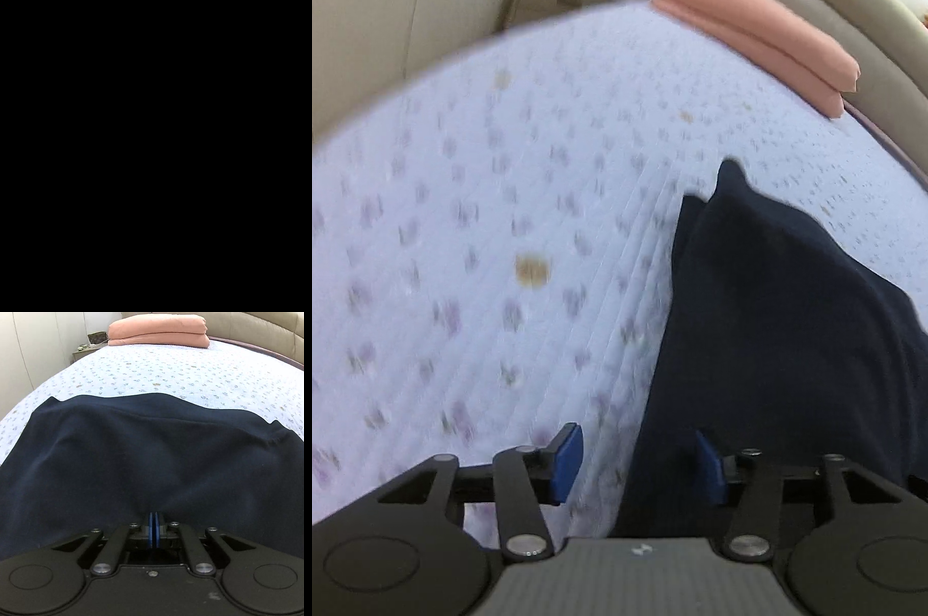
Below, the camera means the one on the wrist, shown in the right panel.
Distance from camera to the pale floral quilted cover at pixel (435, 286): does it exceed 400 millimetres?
no
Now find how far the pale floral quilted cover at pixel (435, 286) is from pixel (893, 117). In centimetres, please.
184.8 centimetres
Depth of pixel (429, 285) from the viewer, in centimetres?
21.4 centimetres
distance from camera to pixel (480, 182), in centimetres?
27.1 centimetres
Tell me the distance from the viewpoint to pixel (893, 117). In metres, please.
1.217 metres
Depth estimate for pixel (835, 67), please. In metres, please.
0.827 metres
